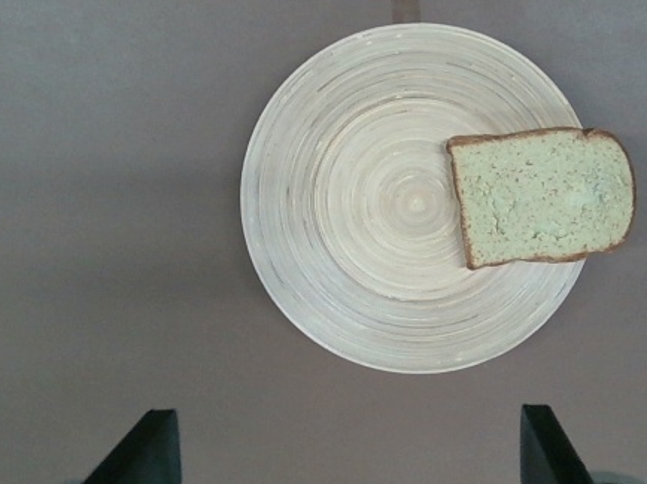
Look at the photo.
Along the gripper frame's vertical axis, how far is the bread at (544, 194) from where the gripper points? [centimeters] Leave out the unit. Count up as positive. 4.0
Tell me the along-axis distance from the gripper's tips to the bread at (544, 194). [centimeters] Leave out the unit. 31.2
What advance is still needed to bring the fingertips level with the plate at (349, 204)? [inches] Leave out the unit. 14.1
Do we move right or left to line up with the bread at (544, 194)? right
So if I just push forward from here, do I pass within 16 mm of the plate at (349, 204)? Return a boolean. false
